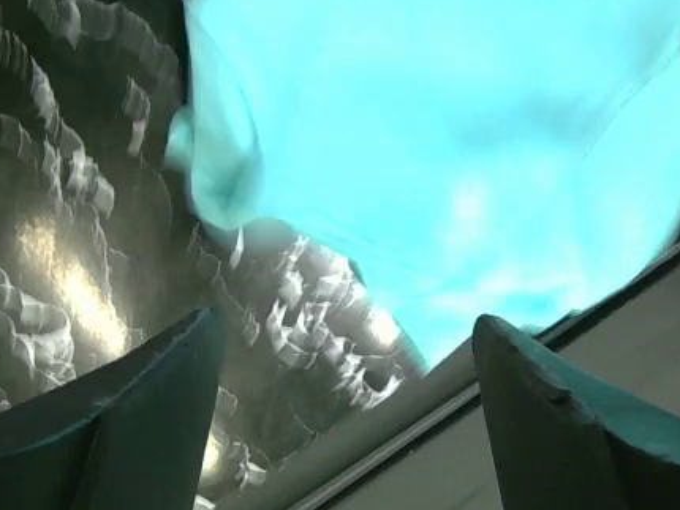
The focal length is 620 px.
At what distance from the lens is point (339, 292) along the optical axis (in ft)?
1.11

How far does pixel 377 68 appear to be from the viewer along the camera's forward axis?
0.29 meters

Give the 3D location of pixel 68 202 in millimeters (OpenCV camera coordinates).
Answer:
(-128, -25, 293)

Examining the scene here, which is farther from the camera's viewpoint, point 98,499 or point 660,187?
point 660,187

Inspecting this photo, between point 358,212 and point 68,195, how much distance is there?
0.14 metres

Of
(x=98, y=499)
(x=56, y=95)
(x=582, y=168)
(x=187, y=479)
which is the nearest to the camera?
(x=98, y=499)

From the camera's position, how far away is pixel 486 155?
0.988 ft

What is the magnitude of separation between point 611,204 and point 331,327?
6.48 inches

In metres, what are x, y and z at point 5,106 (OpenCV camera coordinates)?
(-0.149, -0.067, 0.277)

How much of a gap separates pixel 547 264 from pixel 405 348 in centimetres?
9.3

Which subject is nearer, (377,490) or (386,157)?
(386,157)

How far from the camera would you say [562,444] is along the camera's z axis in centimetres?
8.9

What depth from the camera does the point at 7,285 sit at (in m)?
0.29

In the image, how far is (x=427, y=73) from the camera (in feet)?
0.95

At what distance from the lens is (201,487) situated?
34.3 centimetres

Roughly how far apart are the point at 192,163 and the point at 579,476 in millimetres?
255

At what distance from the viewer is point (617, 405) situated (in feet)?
0.30

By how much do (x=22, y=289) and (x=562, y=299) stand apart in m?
0.28

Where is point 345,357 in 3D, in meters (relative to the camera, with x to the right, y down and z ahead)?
(0.003, 0.058, 0.349)

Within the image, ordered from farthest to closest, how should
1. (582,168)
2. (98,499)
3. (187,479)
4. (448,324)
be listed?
(448,324)
(582,168)
(187,479)
(98,499)

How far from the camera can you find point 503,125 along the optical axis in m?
0.30

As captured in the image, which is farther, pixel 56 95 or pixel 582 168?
pixel 582 168

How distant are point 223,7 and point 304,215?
10.5cm
